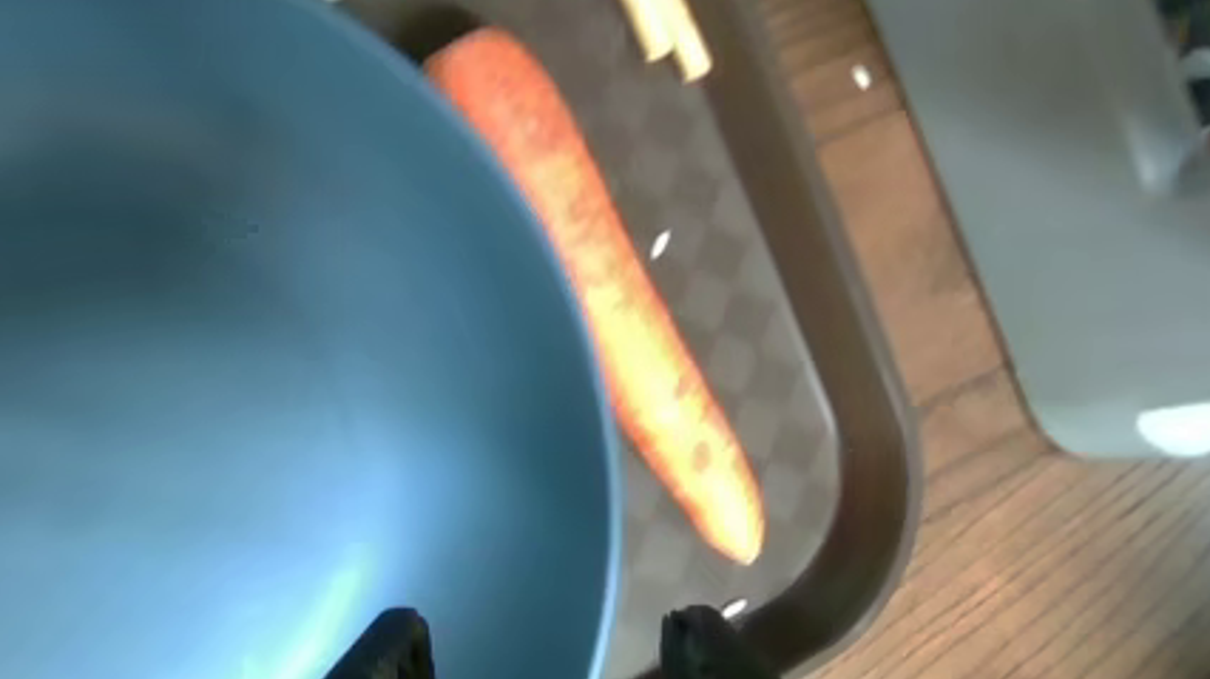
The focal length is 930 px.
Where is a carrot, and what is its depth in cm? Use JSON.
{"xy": [489, 75], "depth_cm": 19.0}
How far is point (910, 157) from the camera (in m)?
0.26
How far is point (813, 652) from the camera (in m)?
0.22
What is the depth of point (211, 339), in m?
0.19
